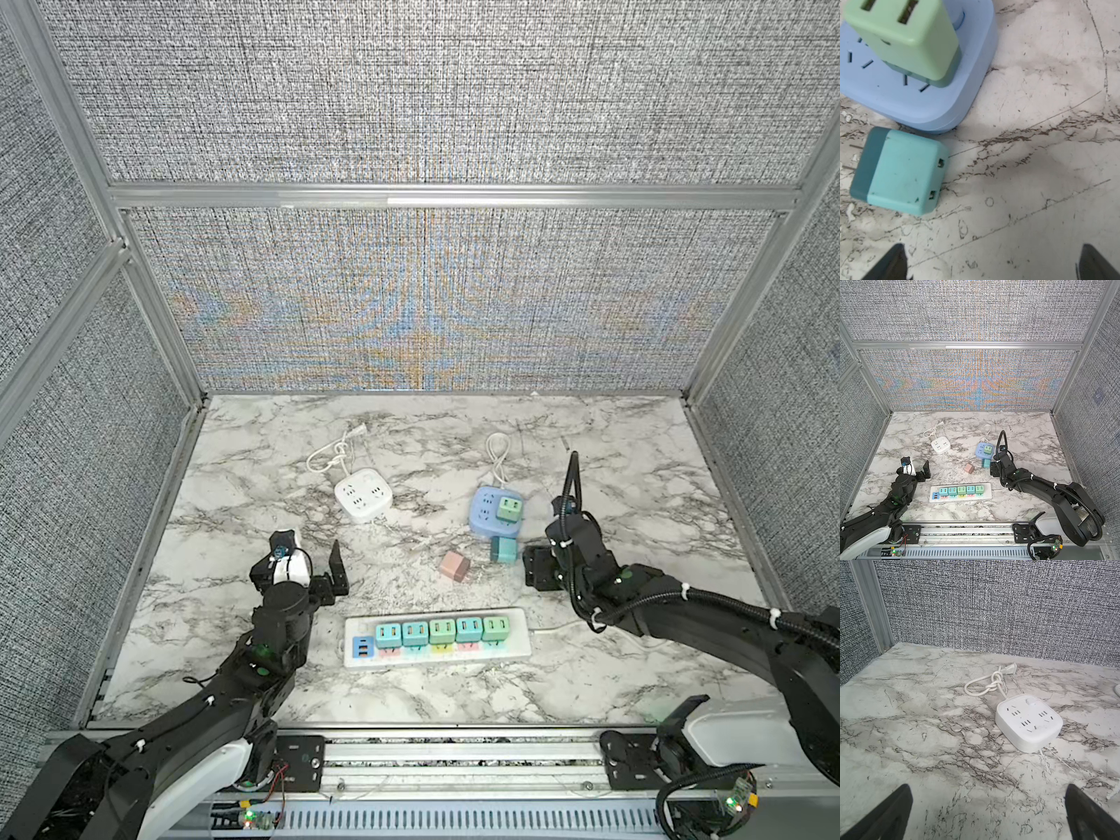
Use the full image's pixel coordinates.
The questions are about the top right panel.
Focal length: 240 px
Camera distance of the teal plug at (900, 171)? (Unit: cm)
13.4 centimeters
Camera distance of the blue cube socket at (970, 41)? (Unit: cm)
14.6 centimeters
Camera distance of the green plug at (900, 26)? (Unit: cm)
9.7 centimeters
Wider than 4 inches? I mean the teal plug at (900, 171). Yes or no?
no
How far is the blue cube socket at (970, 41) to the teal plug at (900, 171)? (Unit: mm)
83 millimeters
